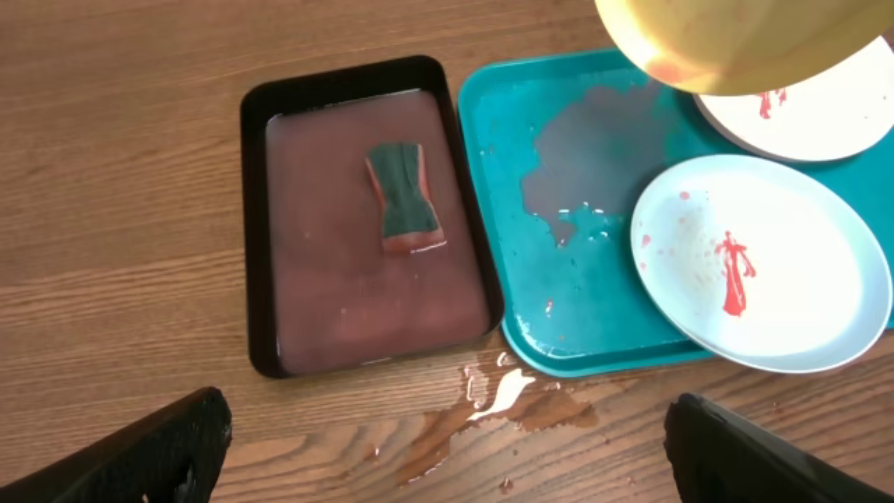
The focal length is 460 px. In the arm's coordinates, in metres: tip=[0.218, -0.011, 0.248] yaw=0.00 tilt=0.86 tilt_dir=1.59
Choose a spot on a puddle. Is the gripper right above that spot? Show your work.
Puddle: at (504, 398)
Going straight down, the gripper lands at: (454, 437)
Gap right in the picture ≈ 0.038 m
Gap up in the picture ≈ 0.027 m
Picture right, in the arm's axes = (cos(yaw), sin(yaw)) = (cos(0.00), sin(0.00)) = (1.000, 0.000)
Picture up, in the arm's axes = (-sin(yaw), cos(yaw)) = (0.000, 1.000)
Move = gap right × picture right + gap up × picture up = 0.038 × (1.000, 0.000) + 0.027 × (0.000, 1.000) = (0.038, 0.027) m
Target = tip + move = (0.218, -0.011) + (0.038, 0.027) = (0.256, 0.016) m
Distance to move = √(0.038² + 0.027²) = 0.047 m
Lined up (within 0.02 m)? 0.047 ≥ 0.02, so no
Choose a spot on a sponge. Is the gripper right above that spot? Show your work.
Sponge: at (405, 203)
Going straight down, the gripper lands at: (454, 437)
Gap right in the picture ≈ -0.040 m
Gap up in the picture ≈ 0.177 m
Picture right, in the arm's axes = (cos(yaw), sin(yaw)) = (cos(0.00), sin(0.00)) = (1.000, 0.000)
Picture up, in the arm's axes = (-sin(yaw), cos(yaw)) = (0.000, 1.000)
Move = gap right × picture right + gap up × picture up = -0.040 × (1.000, 0.000) + 0.177 × (0.000, 1.000) = (-0.040, 0.177) m
Target = tip + move = (0.218, -0.011) + (-0.040, 0.177) = (0.178, 0.166) m
Distance to move = √((-0.040)² + 0.177²) = 0.181 m
Lined up (within 0.02 m)? 0.181 ≥ 0.02, so no
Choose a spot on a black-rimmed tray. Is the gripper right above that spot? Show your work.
Black-rimmed tray: at (259, 239)
Going straight down, the gripper lands at: (454, 437)
Gap right in the picture ≈ -0.163 m
Gap up in the picture ≈ 0.151 m
Picture right, in the arm's axes = (cos(yaw), sin(yaw)) = (cos(0.00), sin(0.00)) = (1.000, 0.000)
Picture up, in the arm's axes = (-sin(yaw), cos(yaw)) = (0.000, 1.000)
Move = gap right × picture right + gap up × picture up = -0.163 × (1.000, 0.000) + 0.151 × (0.000, 1.000) = (-0.163, 0.151) m
Target = tip + move = (0.218, -0.011) + (-0.163, 0.151) = (0.055, 0.140) m
Distance to move = √((-0.163)² + 0.151²) = 0.222 m
Lined up (within 0.02 m)? 0.222 ≥ 0.02, so no
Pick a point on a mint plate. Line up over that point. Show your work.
Mint plate: at (761, 259)
Going straight down, the gripper lands at: (454, 437)
Gap right in the picture ≈ 0.248 m
Gap up in the picture ≈ 0.133 m
Picture right, in the arm's axes = (cos(yaw), sin(yaw)) = (cos(0.00), sin(0.00)) = (1.000, 0.000)
Picture up, in the arm's axes = (-sin(yaw), cos(yaw)) = (0.000, 1.000)
Move = gap right × picture right + gap up × picture up = 0.248 × (1.000, 0.000) + 0.133 × (0.000, 1.000) = (0.248, 0.133) m
Target = tip + move = (0.218, -0.011) + (0.248, 0.133) = (0.466, 0.122) m
Distance to move = √(0.248² + 0.133²) = 0.281 m
Lined up before moving (within 0.02 m)? 0.281 ≥ 0.02, so no
